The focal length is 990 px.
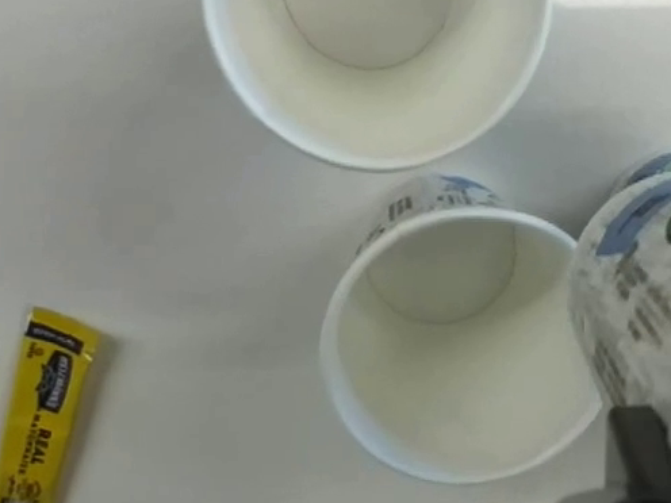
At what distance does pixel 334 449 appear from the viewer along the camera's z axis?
42.4 centimetres

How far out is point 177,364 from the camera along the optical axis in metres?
0.412

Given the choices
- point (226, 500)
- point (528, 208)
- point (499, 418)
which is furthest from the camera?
point (226, 500)

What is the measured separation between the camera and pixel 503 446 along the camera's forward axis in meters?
0.313

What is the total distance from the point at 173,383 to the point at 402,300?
0.100 m

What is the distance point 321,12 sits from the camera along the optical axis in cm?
36.4

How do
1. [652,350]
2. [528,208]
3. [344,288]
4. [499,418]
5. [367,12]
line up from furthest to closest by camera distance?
1. [528,208]
2. [367,12]
3. [499,418]
4. [344,288]
5. [652,350]

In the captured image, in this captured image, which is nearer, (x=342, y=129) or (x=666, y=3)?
(x=342, y=129)

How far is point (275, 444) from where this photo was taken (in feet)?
1.388

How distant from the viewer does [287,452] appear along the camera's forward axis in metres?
0.425

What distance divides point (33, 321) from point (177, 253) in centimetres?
6.1

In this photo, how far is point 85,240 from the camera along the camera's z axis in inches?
15.59

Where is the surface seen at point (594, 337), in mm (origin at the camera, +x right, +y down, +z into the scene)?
(58, 19, 218)

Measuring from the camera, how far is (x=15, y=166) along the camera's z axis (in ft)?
1.273

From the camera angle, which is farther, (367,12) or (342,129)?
(367,12)

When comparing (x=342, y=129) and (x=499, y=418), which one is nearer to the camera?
(x=342, y=129)

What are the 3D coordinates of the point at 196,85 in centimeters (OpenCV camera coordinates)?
(-4.8, -5.9, 37.8)

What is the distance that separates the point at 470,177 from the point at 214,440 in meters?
0.153

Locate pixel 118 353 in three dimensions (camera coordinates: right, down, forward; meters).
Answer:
(-0.085, 0.042, 0.411)

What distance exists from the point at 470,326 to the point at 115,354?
14.2cm

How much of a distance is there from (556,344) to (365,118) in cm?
10.2

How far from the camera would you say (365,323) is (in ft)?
1.146
